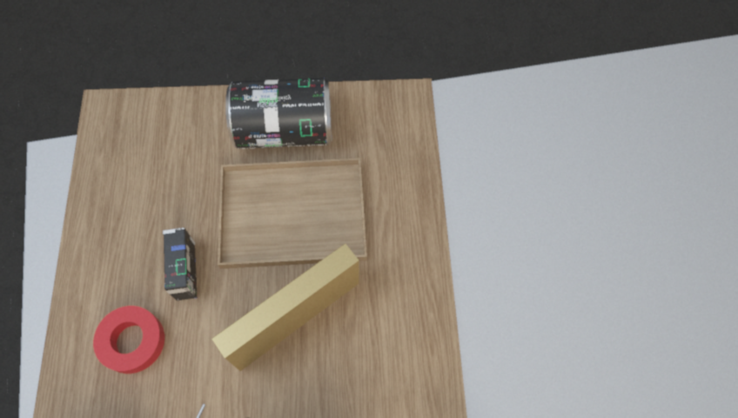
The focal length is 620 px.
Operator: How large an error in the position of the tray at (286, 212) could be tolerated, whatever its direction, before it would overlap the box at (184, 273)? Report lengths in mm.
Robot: 25 mm
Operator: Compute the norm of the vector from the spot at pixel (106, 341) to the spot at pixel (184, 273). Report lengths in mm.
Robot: 101 mm
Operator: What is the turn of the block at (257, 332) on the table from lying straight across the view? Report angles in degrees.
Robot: 38°
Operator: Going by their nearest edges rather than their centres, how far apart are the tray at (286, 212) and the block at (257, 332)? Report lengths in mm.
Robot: 8 mm
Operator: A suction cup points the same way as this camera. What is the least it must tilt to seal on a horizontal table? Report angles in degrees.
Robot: 23°
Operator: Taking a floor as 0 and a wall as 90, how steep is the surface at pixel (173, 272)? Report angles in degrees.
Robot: 0°
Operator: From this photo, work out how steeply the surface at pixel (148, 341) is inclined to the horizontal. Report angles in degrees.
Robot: 0°
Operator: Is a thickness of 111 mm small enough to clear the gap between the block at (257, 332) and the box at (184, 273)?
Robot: no
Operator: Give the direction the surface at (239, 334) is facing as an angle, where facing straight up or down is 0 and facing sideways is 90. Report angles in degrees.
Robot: 0°
